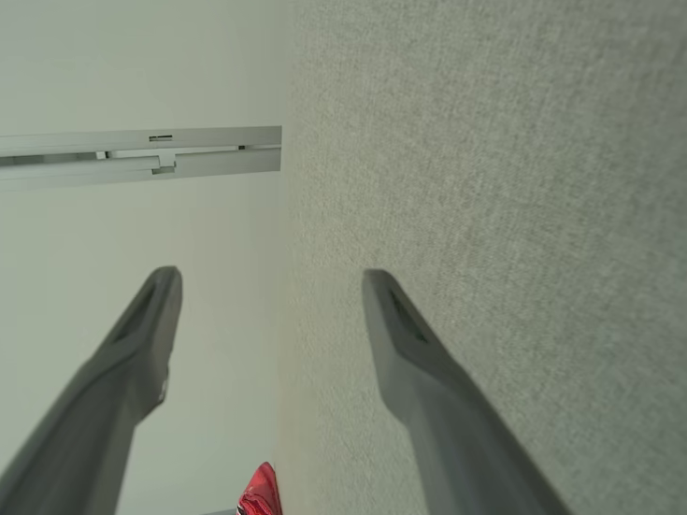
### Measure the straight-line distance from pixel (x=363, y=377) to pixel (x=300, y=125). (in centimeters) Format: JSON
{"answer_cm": 18.1}

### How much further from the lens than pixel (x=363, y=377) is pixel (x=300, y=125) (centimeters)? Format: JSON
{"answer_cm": 7.5}

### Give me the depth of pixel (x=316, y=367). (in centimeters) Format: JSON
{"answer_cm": 33.7}

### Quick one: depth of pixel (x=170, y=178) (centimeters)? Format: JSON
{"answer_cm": 71.1}

